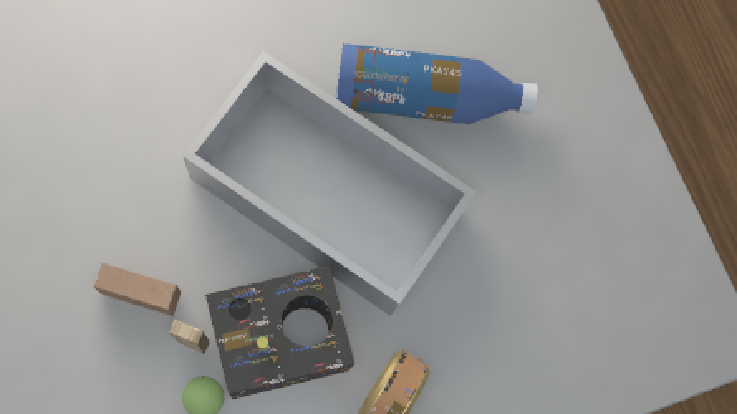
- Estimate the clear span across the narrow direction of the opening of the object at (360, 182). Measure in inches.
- 4.5 inches.
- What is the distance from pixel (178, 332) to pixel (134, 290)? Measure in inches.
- 2.9 inches.
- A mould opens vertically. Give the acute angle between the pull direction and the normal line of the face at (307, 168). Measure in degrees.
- 0°.
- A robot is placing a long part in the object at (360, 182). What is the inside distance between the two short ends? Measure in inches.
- 9.0 inches.
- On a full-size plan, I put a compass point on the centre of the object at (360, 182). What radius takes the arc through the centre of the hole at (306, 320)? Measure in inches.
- 5.6 inches.
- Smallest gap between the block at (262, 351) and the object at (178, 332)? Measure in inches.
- 0.4 inches.
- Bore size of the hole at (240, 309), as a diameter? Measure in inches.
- 0.8 inches.
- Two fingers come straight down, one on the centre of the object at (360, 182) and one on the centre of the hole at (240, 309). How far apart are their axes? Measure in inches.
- 6.0 inches.
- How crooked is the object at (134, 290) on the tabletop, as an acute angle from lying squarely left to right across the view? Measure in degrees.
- 16°.
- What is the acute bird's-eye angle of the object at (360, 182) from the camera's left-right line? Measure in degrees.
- 34°.
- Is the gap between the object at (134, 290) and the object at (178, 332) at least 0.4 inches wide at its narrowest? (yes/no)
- Yes.
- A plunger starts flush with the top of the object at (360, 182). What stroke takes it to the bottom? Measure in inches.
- 2.3 inches.
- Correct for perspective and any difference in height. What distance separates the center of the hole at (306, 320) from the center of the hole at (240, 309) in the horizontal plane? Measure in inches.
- 2.4 inches.
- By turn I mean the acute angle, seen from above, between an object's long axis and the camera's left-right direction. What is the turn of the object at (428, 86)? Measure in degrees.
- 6°.
